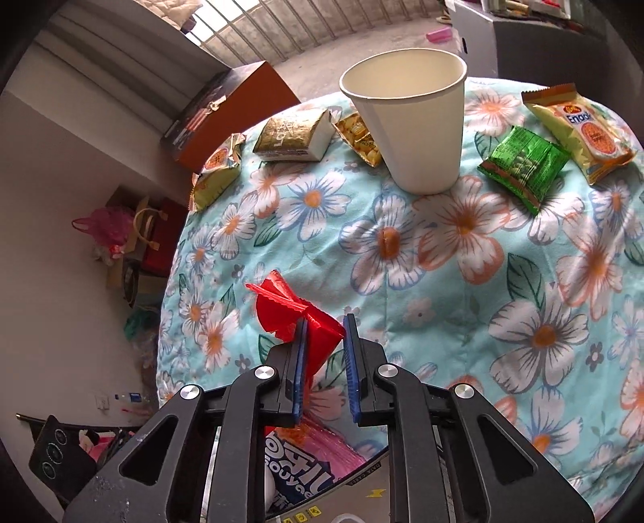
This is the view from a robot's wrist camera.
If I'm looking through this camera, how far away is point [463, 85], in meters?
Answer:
0.082 m.
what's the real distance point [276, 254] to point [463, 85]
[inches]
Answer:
Somewhere around 6.8 in.
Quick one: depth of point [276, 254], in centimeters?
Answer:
The depth is 19.3 cm.
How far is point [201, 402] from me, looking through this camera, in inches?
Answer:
Roughly 2.3 in from the viewpoint.
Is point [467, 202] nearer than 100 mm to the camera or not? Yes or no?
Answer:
no
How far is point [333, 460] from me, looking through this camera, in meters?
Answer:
I'd say 0.123 m.
